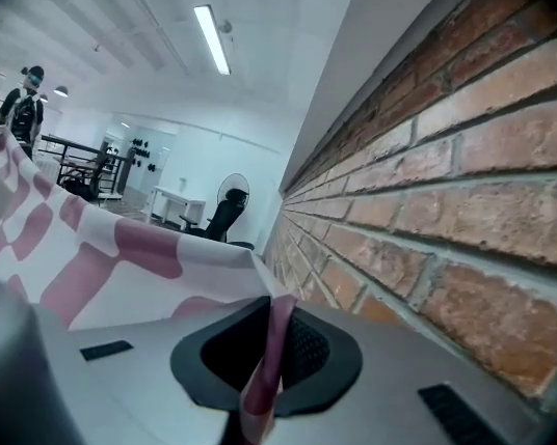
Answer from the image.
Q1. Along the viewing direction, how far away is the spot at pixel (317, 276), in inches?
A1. approximately 12.1 inches

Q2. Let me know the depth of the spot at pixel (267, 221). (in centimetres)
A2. approximately 300.9 centimetres

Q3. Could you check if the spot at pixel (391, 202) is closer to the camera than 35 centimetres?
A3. yes

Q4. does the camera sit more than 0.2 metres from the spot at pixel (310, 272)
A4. yes

